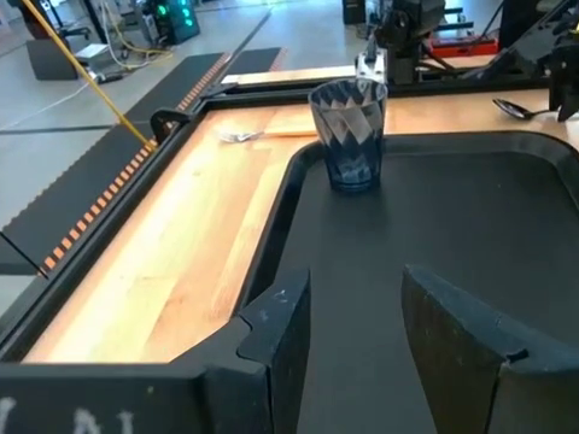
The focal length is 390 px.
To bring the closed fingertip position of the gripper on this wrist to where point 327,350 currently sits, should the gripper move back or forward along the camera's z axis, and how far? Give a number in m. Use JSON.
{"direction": "forward", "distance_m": 0.214}

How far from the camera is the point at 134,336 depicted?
369 mm

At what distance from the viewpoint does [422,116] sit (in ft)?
1.991

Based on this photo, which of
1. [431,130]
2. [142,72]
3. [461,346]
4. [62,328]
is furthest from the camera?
[142,72]

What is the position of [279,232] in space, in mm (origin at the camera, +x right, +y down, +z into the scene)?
(-11, 17, 435)

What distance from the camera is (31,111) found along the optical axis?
365.1cm

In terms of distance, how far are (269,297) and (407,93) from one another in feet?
2.167

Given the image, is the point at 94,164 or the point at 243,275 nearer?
the point at 243,275

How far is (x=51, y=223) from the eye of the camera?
86.97 inches

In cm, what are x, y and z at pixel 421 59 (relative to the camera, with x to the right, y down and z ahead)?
(22.8, -27.1, 65.6)

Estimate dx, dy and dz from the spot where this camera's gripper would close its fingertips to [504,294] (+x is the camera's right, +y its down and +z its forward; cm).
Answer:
(17.2, 4.9, 22.1)

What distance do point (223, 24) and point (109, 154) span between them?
3.153m

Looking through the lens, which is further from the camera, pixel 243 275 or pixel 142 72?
pixel 142 72

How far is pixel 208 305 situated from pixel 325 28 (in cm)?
448.4

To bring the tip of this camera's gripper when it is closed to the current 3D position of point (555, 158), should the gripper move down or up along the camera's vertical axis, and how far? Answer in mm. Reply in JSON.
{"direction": "up", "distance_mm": 94}

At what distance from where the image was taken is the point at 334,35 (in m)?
3.991

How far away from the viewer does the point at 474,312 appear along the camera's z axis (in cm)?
7.1

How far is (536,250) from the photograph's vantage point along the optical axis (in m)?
0.361

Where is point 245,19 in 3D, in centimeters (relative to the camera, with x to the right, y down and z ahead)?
(-56.3, -255.5, 511.4)

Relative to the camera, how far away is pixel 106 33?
4581mm

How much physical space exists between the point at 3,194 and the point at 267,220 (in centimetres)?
274.9

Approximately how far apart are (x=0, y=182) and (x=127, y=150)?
82.1 centimetres

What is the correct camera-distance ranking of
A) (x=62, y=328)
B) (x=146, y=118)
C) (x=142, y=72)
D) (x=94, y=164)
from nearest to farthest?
(x=62, y=328) < (x=94, y=164) < (x=146, y=118) < (x=142, y=72)

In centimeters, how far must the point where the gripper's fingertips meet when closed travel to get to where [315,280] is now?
27.9

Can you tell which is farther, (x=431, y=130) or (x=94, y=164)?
(x=94, y=164)

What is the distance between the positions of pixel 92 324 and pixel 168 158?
0.303 meters

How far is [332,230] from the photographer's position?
0.435 metres
